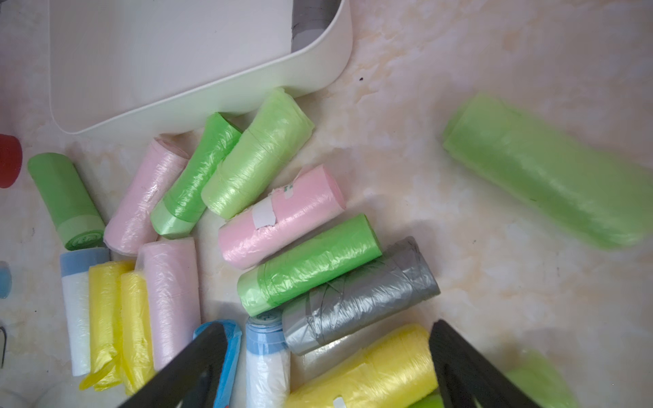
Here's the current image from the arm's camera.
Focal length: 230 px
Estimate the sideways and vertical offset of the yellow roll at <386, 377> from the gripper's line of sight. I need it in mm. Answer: right: 50 and down: 112
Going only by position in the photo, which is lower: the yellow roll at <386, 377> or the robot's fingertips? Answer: The yellow roll at <386, 377>.
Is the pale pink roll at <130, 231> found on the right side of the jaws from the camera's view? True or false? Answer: False.
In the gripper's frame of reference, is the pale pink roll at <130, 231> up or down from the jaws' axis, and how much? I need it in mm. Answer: down: 62
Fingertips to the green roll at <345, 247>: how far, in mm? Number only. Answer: 114
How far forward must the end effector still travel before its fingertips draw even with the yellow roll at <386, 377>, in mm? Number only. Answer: 46
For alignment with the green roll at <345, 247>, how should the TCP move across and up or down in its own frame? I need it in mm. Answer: right: 19 and down: 36
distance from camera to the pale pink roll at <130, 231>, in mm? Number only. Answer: 274
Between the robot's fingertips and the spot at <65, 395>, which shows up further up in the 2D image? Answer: The robot's fingertips.
